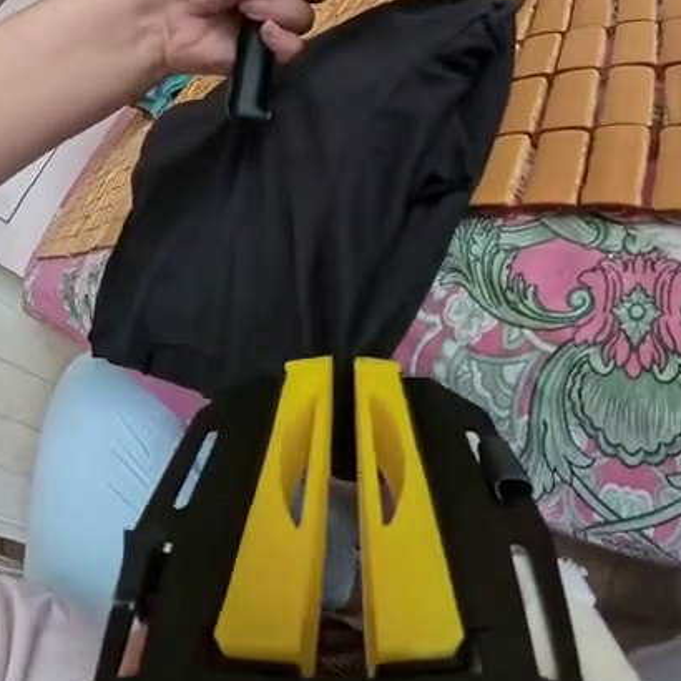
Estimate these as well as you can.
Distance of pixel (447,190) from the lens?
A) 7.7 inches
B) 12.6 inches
A)
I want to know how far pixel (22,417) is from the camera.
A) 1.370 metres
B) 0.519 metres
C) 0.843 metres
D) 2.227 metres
A)
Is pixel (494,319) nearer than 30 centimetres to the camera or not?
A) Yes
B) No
A)
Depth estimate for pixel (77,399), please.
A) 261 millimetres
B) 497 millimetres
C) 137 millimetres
B)
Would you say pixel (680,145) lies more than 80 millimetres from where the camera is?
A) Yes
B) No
A)
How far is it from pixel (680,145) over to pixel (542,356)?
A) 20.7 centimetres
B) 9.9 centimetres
B)
